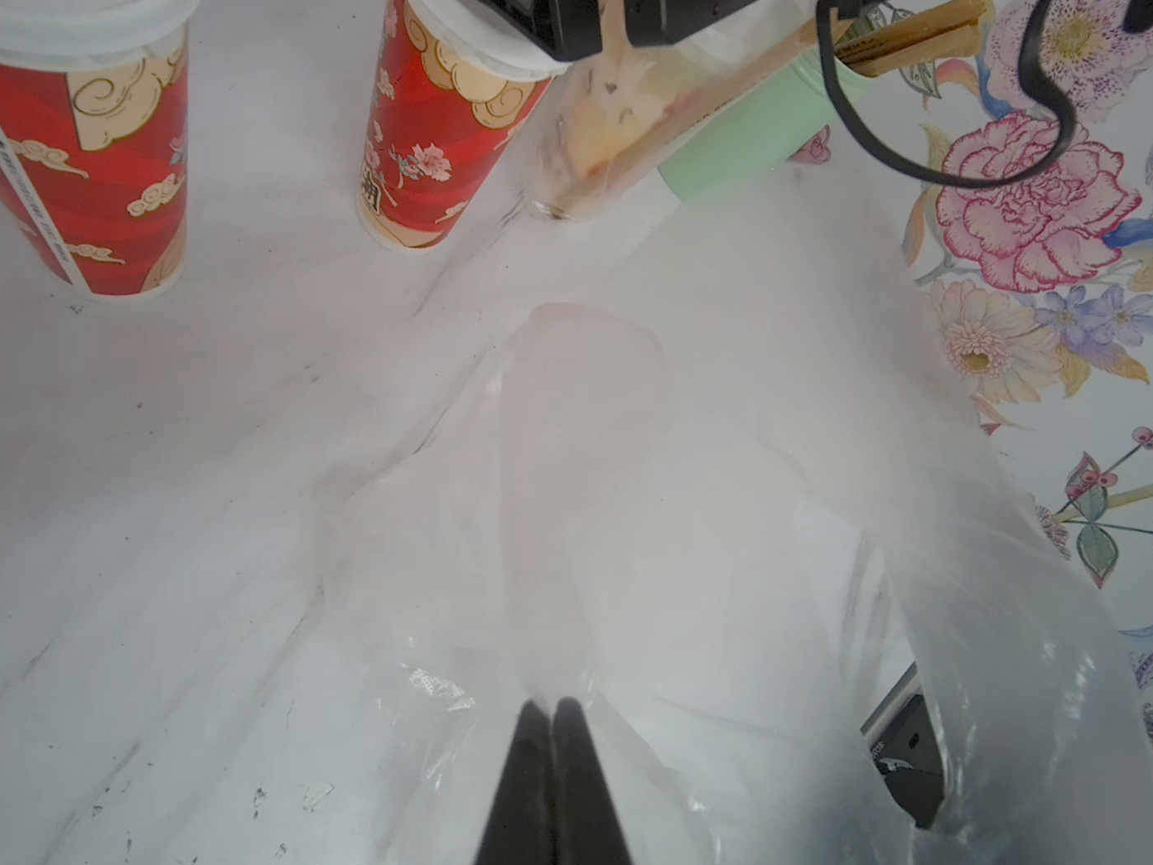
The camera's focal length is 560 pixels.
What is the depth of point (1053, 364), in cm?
51.9
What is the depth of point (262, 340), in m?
0.301
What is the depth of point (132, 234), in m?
0.228
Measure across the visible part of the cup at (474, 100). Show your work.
Real size: about 7.7 cm
Edges: (372, 87), (533, 108)
Size in the image = sqrt((533 - 372)^2 + (108 - 87)^2) = 162 px
